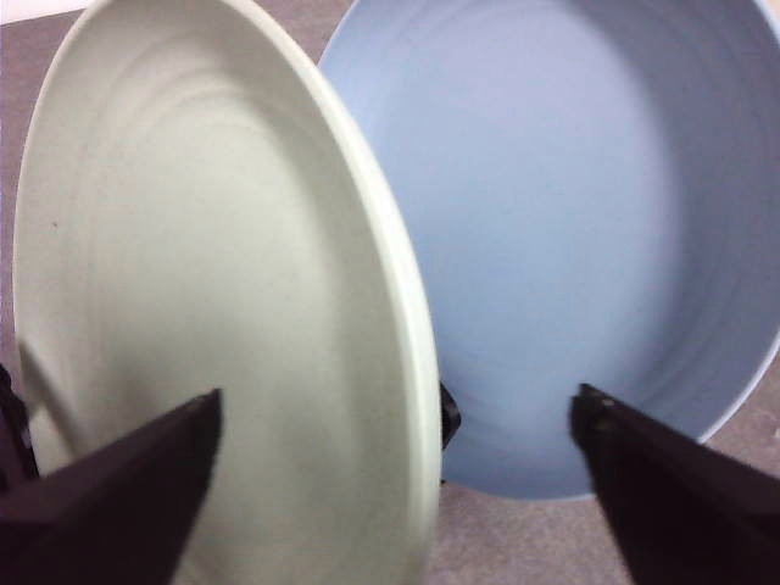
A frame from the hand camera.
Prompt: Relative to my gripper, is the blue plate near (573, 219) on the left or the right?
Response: Right

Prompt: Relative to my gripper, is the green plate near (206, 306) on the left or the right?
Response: Left

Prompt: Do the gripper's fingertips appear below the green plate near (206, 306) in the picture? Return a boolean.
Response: True

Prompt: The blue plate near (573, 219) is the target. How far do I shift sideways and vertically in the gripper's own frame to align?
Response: 0.06 m right, 0.03 m up

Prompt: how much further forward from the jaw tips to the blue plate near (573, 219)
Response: About 0.07 m

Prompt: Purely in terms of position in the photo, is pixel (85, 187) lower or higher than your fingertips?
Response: Higher

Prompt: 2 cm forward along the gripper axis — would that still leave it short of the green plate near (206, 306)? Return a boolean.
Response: True

